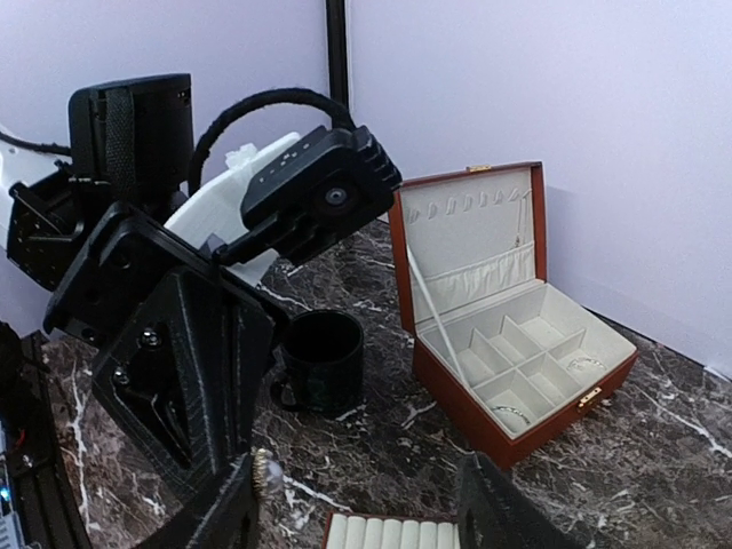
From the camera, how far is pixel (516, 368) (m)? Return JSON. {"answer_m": 0.411}
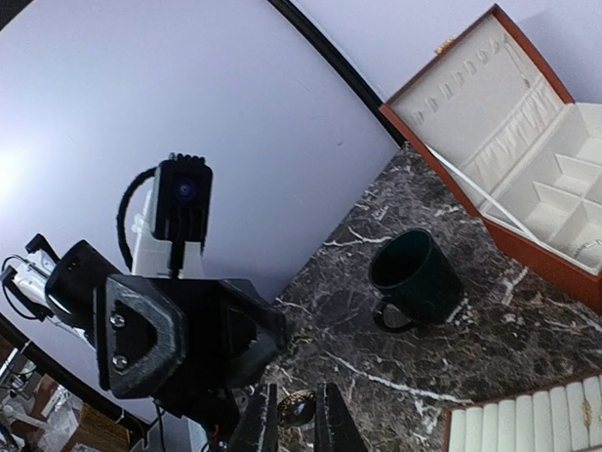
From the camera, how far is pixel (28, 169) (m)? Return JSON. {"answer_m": 0.543}
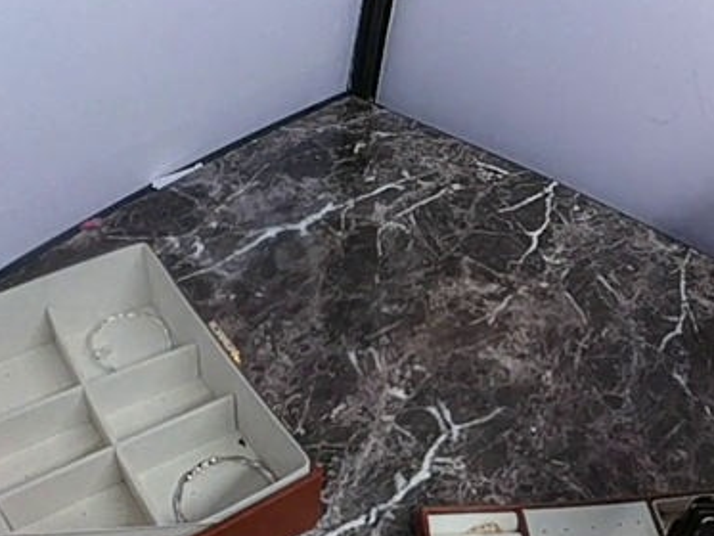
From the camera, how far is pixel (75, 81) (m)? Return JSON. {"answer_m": 0.529}
